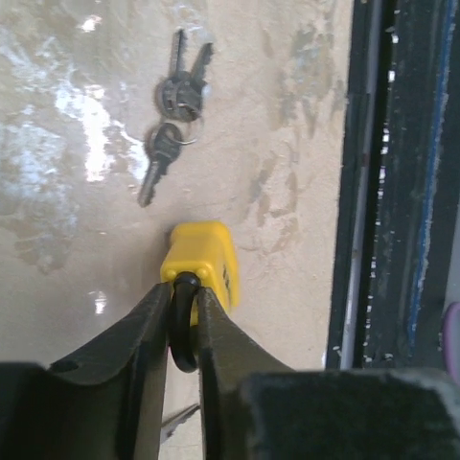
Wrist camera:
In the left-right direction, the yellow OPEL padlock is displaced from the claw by seven millimetres to the right.
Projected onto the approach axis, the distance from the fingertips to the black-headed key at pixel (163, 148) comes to sixty-seven millimetres.
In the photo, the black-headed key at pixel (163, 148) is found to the left of the gripper.
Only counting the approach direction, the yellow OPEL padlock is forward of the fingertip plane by fifteen millimetres.
